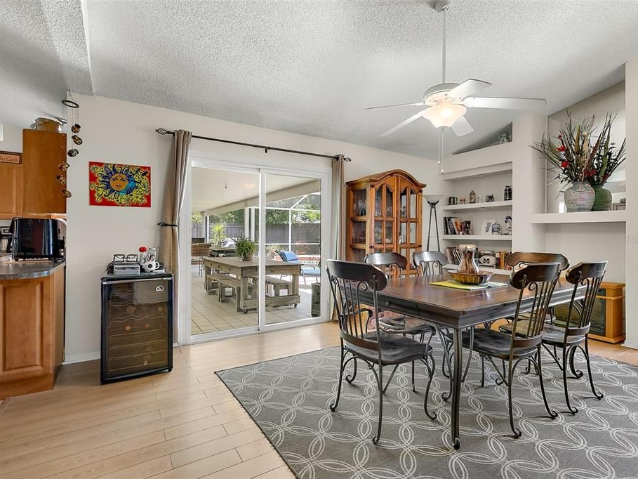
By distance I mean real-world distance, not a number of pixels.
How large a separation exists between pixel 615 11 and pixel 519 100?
1672 millimetres

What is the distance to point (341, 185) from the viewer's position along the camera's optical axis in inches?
176

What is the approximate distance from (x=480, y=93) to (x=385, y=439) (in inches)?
141

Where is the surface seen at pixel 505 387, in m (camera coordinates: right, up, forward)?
(1.44, -1.14, 2.68)

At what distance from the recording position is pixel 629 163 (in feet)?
12.0

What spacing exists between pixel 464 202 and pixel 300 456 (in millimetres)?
4984

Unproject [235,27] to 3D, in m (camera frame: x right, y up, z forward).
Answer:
(-0.64, 1.62, 2.57)

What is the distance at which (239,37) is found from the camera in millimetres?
2676

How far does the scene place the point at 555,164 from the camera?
4.21 m

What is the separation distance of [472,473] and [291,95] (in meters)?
3.38

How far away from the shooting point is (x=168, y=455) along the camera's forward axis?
1.79 meters

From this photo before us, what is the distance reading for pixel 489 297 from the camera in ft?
7.16

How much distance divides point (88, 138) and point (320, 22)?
231cm

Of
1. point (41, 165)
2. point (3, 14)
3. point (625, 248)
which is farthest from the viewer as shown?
point (625, 248)

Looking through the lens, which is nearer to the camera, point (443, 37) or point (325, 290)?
point (443, 37)

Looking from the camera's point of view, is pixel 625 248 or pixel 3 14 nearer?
pixel 3 14

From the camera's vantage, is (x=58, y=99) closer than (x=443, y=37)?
No

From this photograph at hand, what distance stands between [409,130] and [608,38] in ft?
6.68

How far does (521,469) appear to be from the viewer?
1742 millimetres

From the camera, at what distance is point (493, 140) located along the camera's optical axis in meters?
5.23

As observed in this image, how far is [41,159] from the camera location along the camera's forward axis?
10.2 ft

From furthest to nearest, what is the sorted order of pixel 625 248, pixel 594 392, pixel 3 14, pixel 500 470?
1. pixel 625 248
2. pixel 594 392
3. pixel 3 14
4. pixel 500 470

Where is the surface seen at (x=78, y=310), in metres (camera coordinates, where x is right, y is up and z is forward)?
(-2.22, -0.65, 3.04)
